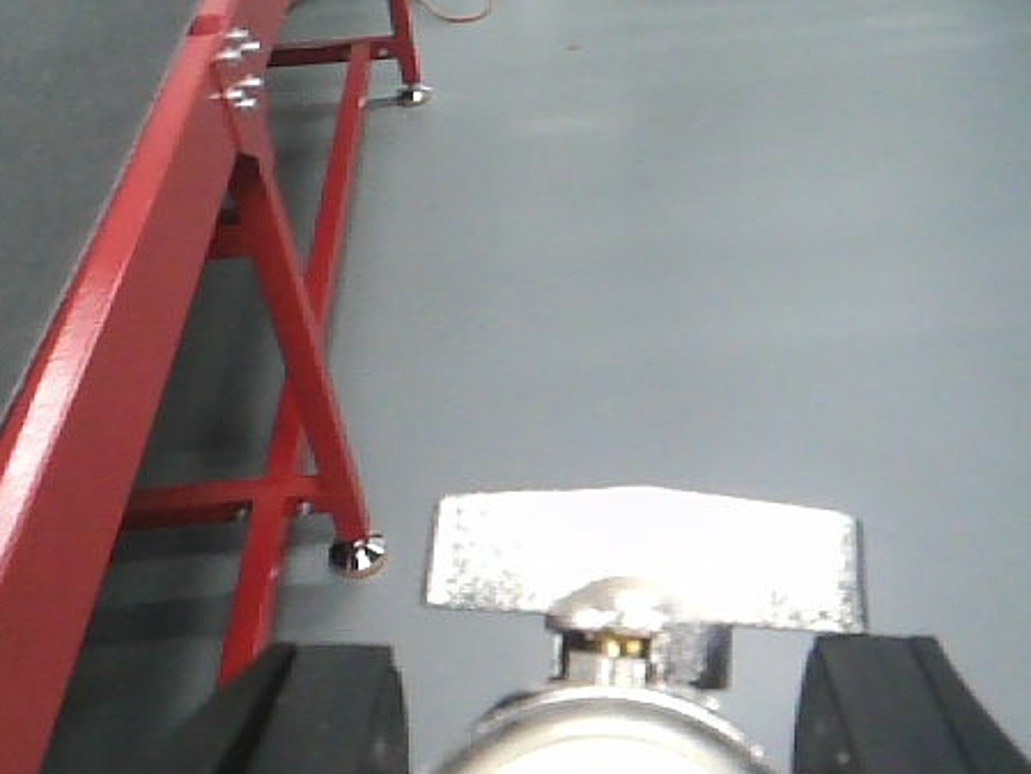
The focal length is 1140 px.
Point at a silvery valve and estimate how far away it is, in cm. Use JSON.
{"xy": [641, 577], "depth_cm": 21.5}
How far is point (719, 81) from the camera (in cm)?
243.2
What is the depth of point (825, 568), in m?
0.24
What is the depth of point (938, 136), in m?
2.25
